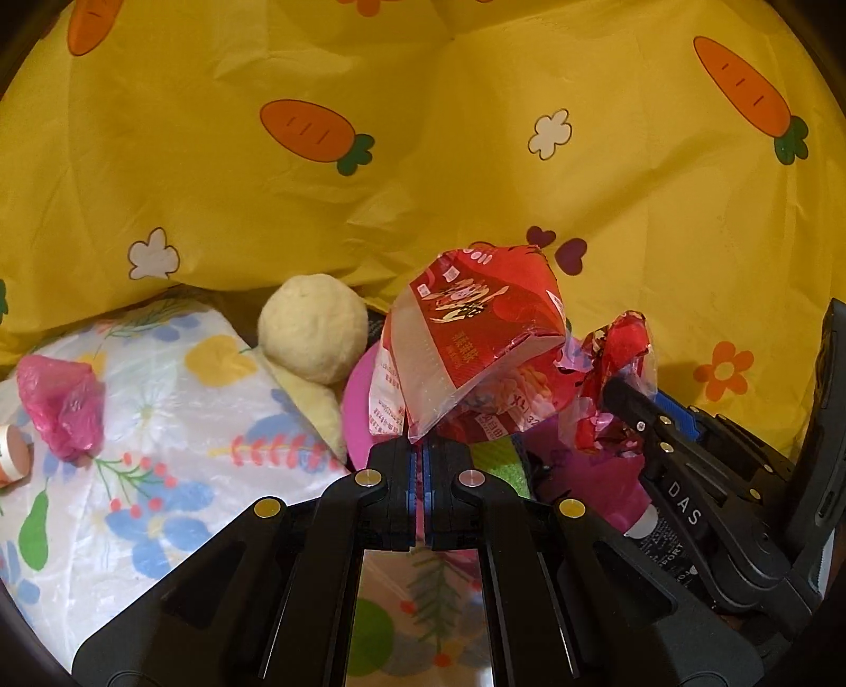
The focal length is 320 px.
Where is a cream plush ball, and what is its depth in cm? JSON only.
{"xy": [312, 325], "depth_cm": 34.5}
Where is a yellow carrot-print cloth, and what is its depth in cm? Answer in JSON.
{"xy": [207, 144], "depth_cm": 26.1}
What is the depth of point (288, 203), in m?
0.391
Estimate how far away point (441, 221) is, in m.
0.460
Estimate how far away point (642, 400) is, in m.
0.131
